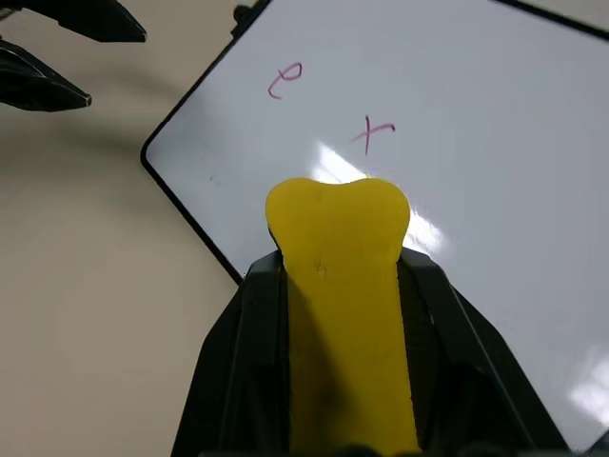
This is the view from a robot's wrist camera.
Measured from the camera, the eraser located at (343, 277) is 9 cm away.
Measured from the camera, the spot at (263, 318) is 7 cm away.
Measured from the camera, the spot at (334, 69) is 21 cm away.
